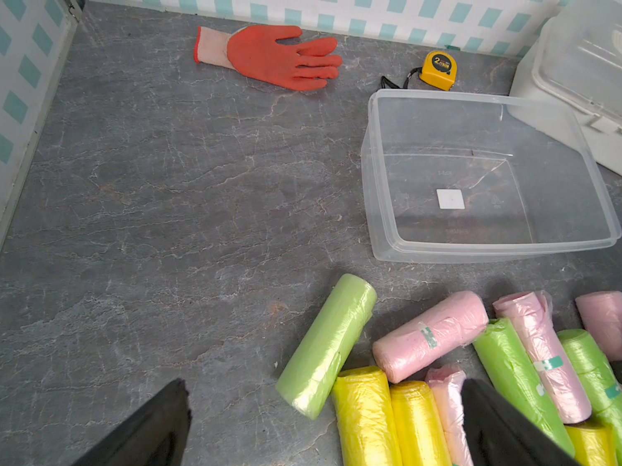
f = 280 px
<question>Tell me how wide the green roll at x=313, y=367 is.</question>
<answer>4.9 centimetres</answer>
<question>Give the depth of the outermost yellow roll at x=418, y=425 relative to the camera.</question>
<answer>28.0 centimetres</answer>
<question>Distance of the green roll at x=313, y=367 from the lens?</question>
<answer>28.2 centimetres</answer>
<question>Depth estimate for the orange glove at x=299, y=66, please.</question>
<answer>44.7 centimetres</answer>
